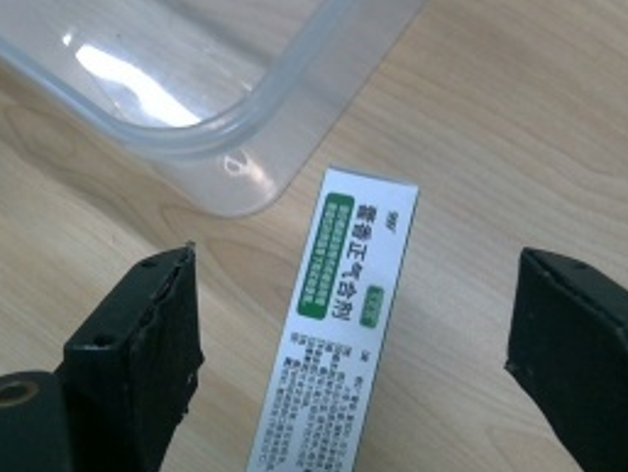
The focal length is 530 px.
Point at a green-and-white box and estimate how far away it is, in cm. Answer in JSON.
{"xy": [331, 360], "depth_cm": 14.2}
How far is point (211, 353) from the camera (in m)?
0.238
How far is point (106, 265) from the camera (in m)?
0.248
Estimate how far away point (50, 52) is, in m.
0.270
